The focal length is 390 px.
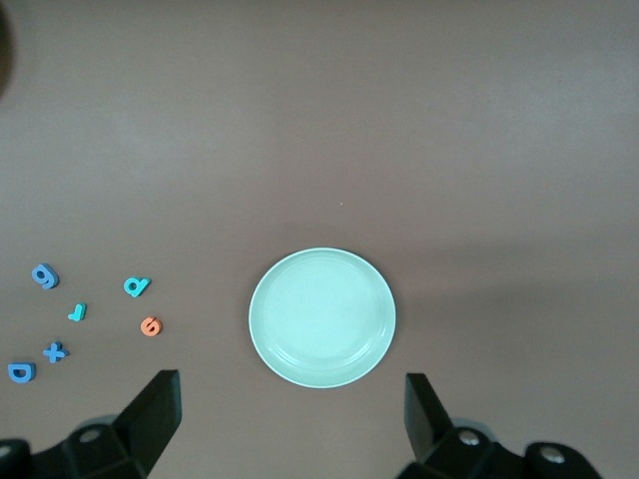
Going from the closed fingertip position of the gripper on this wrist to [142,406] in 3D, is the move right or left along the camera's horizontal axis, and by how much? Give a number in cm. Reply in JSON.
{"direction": "left", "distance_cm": 4.5}

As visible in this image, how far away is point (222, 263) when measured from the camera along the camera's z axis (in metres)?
0.53

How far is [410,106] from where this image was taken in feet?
1.64

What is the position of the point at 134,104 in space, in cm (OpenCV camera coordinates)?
(-24.2, -17.7, 49.5)

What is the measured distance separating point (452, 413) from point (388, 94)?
463 mm

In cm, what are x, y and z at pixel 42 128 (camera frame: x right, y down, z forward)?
(-36.5, -14.7, 49.9)

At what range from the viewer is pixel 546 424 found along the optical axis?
0.57 m

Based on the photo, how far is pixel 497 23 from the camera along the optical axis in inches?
19.01

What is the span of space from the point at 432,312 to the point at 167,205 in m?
0.39

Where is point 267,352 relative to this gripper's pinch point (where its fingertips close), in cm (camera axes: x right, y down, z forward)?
(-6.5, 9.5, 37.0)

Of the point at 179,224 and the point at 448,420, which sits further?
the point at 179,224

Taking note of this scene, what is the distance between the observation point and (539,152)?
50.9 cm

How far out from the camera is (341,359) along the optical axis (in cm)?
54.8

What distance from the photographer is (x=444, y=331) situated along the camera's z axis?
0.55 metres

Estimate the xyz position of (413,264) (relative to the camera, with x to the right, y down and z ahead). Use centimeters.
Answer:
(12.7, 3.3, 53.3)

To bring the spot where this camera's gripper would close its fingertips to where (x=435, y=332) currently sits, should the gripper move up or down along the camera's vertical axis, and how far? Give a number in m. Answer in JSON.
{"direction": "down", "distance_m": 0.071}

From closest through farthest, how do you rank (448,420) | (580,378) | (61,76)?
(448,420) → (61,76) → (580,378)

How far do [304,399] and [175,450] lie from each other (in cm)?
21.2

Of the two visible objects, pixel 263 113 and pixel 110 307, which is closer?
pixel 263 113

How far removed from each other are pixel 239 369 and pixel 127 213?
26.8cm

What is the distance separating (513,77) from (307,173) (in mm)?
294

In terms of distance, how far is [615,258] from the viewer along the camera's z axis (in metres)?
0.54

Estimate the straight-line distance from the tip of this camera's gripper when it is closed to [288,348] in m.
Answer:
0.40

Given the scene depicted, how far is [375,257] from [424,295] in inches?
3.48

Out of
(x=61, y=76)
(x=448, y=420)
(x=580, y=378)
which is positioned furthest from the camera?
(x=580, y=378)

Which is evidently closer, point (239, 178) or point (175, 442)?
point (239, 178)

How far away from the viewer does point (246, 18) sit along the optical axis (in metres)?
0.48
